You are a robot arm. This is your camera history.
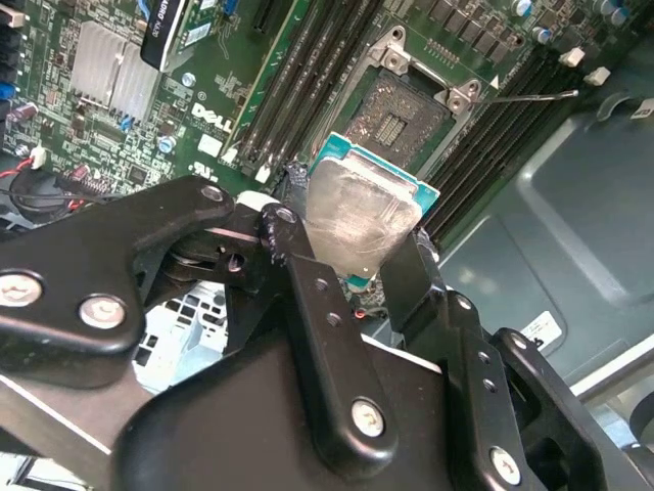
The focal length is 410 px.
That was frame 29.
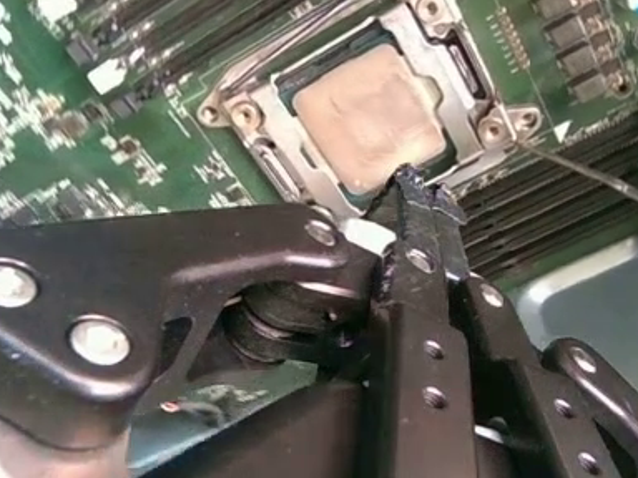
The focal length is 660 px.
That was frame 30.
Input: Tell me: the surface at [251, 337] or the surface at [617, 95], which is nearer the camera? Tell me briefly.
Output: It looks like the surface at [251, 337] is nearer.
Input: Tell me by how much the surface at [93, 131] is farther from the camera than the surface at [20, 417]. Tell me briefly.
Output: Close to 17.0 cm.
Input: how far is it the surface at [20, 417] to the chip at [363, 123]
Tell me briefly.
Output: I get 16.8 cm.
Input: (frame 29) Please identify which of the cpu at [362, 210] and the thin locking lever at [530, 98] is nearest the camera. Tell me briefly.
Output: The cpu is nearer.
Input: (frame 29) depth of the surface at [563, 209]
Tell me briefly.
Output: Approximately 22.9 cm.
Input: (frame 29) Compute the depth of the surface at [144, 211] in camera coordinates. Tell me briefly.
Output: Approximately 8.5 cm.
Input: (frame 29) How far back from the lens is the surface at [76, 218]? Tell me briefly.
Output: Depth: 7.3 cm.
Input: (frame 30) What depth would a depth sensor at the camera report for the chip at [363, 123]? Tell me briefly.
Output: Depth: 22.0 cm.
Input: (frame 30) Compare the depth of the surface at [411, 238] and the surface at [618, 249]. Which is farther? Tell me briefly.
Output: My answer is the surface at [618, 249].
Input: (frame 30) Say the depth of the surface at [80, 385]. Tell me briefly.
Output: 6.6 cm from the camera.
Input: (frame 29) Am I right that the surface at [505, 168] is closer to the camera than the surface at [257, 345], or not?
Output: no
